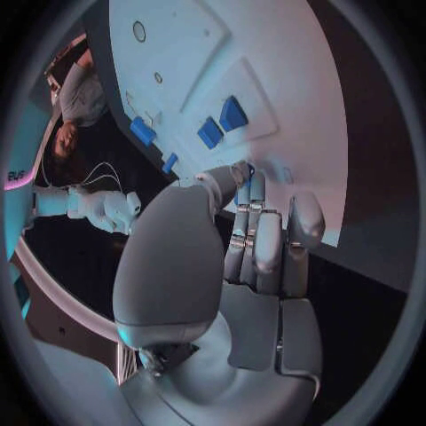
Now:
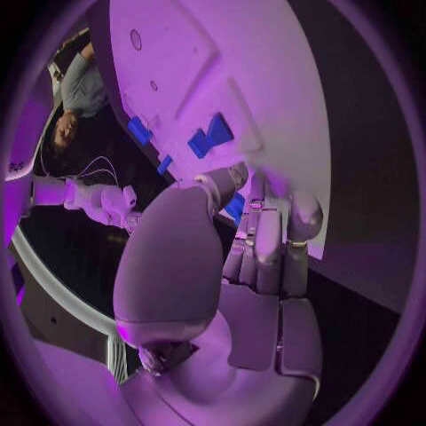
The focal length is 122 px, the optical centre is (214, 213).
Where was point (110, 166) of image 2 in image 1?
[113, 172]
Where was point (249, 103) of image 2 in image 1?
[265, 84]
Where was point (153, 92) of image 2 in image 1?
[158, 85]
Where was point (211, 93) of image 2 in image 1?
[223, 77]
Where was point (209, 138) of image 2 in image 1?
[224, 123]
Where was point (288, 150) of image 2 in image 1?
[305, 131]
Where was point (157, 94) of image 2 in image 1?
[162, 87]
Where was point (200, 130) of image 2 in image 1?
[209, 118]
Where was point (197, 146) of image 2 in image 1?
[208, 135]
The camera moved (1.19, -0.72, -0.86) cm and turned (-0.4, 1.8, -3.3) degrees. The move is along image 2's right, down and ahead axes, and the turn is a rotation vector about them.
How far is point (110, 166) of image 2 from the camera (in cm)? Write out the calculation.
Same point in image 1: (113, 172)
Lens distortion: too large to triangulate
Depth by eye ~ 43.6 cm
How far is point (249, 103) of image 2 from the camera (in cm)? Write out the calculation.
Same point in image 1: (265, 84)
Lens distortion: too large to triangulate
Depth by eye ~ 7.0 cm
